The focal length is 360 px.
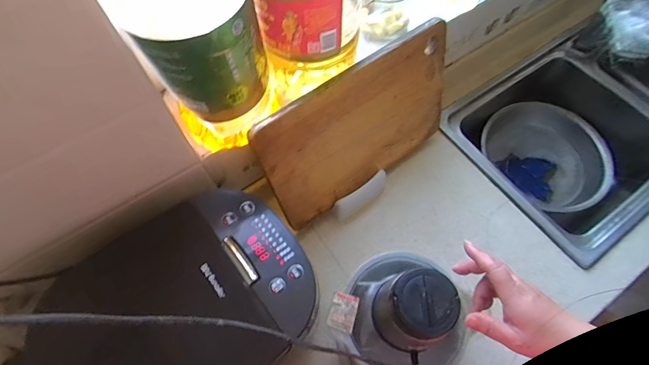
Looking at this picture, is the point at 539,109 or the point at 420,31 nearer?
the point at 420,31

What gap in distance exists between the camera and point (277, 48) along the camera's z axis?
0.506 metres

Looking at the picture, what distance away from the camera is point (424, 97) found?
2.283 ft

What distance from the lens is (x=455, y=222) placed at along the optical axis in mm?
737

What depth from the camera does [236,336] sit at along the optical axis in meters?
0.578

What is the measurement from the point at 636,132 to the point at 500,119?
0.306 metres

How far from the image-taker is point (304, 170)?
0.607m

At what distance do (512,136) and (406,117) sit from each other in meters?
0.516

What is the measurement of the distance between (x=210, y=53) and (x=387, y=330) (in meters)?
0.406

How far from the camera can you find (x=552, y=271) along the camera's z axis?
2.283 feet

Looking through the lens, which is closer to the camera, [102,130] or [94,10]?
[94,10]

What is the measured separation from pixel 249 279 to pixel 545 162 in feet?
3.049

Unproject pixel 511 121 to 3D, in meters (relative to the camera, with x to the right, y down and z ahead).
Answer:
(0.532, -0.173, 1.022)

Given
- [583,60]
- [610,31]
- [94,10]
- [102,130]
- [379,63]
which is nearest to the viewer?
[94,10]

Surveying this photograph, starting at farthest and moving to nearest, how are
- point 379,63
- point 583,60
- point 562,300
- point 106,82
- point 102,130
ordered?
point 583,60 → point 562,300 → point 379,63 → point 102,130 → point 106,82

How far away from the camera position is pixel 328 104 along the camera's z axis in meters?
0.560

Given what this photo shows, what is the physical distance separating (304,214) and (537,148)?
75.7 cm

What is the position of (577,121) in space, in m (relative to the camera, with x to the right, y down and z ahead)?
(0.696, -0.169, 0.989)

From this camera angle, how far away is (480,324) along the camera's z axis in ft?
1.270

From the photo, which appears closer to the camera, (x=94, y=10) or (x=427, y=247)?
(x=94, y=10)

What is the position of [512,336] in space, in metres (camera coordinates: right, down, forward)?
(0.198, 0.162, 0.379)

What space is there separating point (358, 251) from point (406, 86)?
32.5cm

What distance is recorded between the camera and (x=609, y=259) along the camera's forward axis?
2.270 feet
